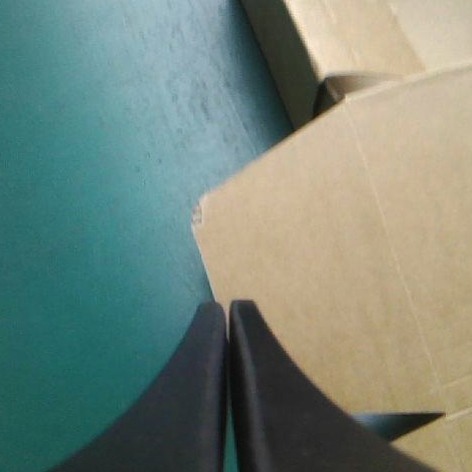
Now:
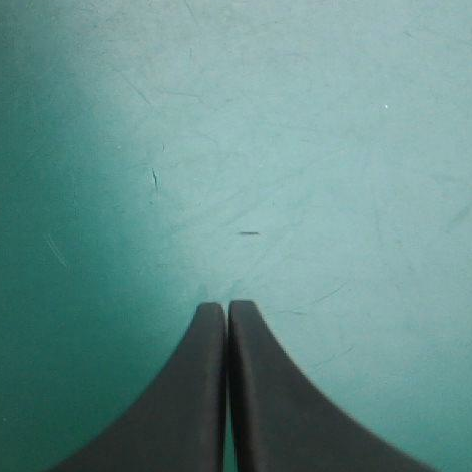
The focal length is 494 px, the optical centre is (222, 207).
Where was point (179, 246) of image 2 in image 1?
hidden
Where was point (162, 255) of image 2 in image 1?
hidden
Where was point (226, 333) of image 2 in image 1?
on the gripper
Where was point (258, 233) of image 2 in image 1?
hidden
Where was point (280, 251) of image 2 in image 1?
hidden
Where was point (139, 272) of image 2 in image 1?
hidden
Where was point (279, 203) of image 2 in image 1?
hidden
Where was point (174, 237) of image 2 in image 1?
hidden
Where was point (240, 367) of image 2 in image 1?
on the gripper
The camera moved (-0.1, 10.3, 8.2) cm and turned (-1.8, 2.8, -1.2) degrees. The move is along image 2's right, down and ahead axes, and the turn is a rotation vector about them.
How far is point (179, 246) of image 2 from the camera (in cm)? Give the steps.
Same point in image 1: hidden, so can't triangulate
Depth by eye ≈ 21.9 cm
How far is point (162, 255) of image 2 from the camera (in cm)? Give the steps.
Same point in image 1: hidden, so can't triangulate
Depth by eye ≈ 21.8 cm
